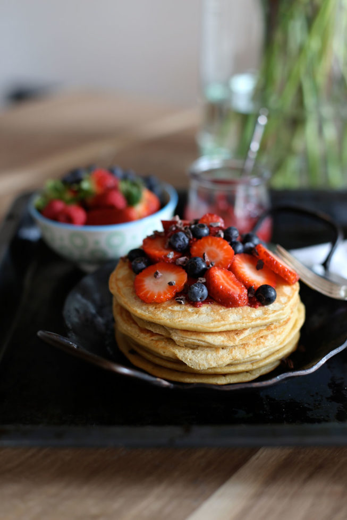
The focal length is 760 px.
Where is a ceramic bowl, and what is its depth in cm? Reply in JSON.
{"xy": [101, 236], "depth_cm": 59.2}
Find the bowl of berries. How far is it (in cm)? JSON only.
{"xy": [100, 212], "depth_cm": 60.6}
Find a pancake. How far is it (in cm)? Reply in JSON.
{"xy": [210, 353], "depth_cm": 46.3}
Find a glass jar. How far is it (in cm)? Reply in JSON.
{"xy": [229, 193], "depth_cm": 62.1}
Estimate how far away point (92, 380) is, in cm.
47.7
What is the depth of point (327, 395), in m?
0.463
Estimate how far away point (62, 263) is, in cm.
63.0
